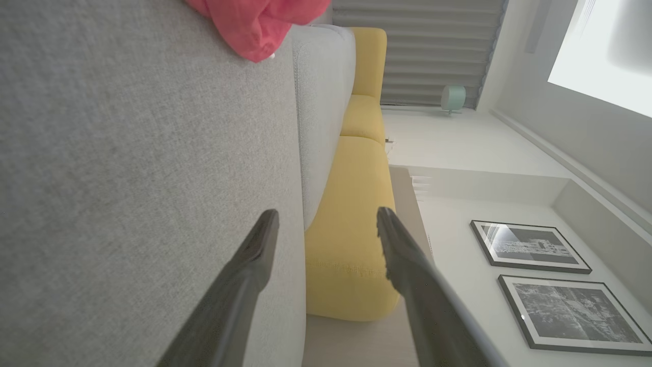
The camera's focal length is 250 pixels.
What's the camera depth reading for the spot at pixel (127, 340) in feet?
0.4 feet.
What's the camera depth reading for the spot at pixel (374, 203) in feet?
3.5 feet.
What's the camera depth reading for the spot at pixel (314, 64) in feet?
2.0 feet.
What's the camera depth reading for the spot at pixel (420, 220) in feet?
4.9 feet.
